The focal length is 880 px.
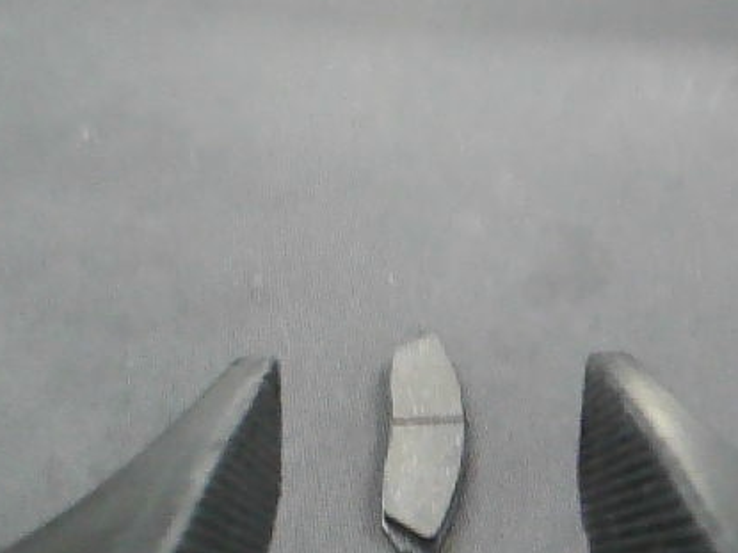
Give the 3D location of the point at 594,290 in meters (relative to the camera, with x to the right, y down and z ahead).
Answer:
(0.120, 0.008, 0.464)

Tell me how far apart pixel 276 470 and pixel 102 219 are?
43.3cm

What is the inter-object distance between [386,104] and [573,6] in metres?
0.191

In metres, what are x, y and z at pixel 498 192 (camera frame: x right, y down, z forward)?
(0.078, -0.050, 0.521)

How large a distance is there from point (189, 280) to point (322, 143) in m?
0.134

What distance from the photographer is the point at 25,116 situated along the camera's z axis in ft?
1.956

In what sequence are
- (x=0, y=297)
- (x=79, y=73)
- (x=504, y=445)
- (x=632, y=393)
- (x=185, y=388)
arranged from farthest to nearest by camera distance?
(x=79, y=73) > (x=0, y=297) > (x=185, y=388) > (x=504, y=445) > (x=632, y=393)

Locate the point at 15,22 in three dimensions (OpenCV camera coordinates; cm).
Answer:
(-26.8, -19.4, 68.0)

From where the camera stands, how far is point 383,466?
40.2 centimetres

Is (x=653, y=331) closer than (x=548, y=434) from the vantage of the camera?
No

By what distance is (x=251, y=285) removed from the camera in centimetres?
48.1

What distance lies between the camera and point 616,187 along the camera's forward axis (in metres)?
0.518

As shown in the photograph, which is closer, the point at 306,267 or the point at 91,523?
the point at 91,523

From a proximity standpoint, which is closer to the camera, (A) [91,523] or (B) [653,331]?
(A) [91,523]

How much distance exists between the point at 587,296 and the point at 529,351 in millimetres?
50

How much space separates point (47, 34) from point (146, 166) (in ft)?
0.618

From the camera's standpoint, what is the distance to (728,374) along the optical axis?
42.2cm

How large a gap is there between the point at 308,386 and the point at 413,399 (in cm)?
5.4

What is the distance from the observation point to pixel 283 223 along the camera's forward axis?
20.19 inches

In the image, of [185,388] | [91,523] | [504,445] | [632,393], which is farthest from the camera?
[185,388]

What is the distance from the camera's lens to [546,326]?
0.450 m

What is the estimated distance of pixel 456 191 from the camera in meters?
0.524

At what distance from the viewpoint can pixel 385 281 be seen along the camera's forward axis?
0.477 metres
